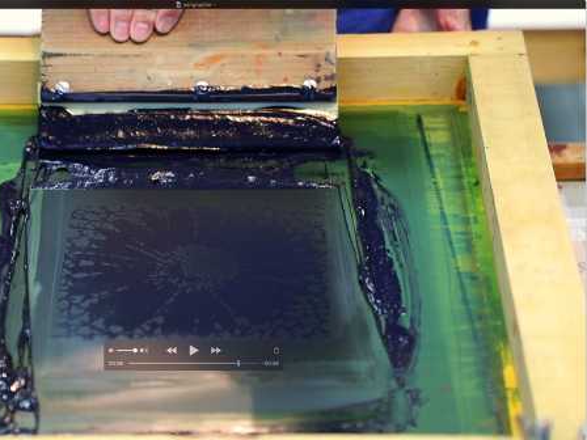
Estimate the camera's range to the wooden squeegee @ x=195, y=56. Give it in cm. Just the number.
134.7

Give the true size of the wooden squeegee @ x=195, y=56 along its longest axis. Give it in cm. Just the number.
24.0

